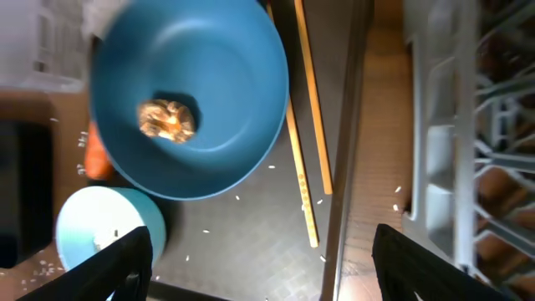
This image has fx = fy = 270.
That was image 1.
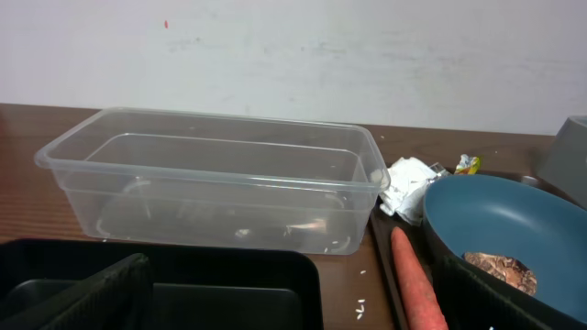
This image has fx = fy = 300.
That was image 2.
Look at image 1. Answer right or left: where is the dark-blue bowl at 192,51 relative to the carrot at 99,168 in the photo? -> right
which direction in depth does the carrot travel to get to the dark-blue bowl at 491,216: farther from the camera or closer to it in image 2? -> farther
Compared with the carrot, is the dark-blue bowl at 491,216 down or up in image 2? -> up
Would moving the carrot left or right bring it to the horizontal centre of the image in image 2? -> left
